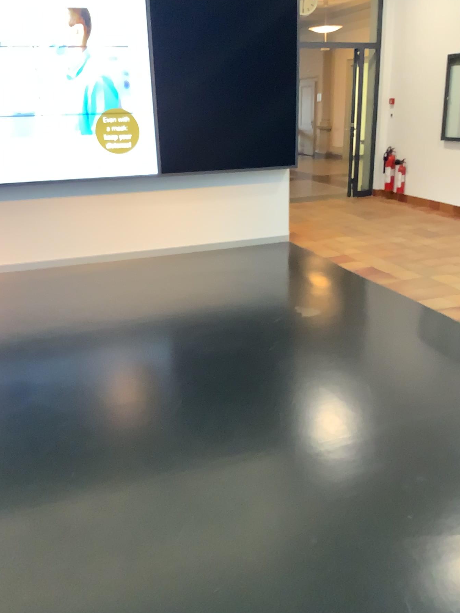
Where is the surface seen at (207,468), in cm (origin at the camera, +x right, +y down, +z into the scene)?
(-10, 71, 245)

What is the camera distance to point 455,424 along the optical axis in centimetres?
273

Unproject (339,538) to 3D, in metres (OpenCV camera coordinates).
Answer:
(0.40, 0.85, 2.04)

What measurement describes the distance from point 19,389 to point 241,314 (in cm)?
172

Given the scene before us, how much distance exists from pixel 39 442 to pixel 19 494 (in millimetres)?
379

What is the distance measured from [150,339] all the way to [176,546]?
1.96 meters

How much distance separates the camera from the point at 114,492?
232 cm

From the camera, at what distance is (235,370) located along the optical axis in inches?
132

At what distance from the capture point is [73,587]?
1871mm

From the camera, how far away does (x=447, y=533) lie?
2.05m

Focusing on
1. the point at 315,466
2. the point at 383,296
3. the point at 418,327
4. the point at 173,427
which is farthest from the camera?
the point at 383,296

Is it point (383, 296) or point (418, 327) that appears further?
point (383, 296)

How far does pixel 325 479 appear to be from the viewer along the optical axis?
7.74 feet

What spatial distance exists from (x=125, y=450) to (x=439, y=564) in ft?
4.61

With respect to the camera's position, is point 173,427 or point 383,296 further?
point 383,296

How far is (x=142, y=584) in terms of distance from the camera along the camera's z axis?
1872mm

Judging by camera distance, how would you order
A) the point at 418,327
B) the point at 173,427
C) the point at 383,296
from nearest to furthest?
the point at 173,427 < the point at 418,327 < the point at 383,296

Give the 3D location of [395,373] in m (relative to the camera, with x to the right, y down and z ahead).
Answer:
(0.98, 0.39, 3.26)

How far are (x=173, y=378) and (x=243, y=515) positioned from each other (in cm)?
124

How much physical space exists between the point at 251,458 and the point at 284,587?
0.72m

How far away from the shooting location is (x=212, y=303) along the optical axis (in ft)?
14.8

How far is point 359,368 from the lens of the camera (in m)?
3.33
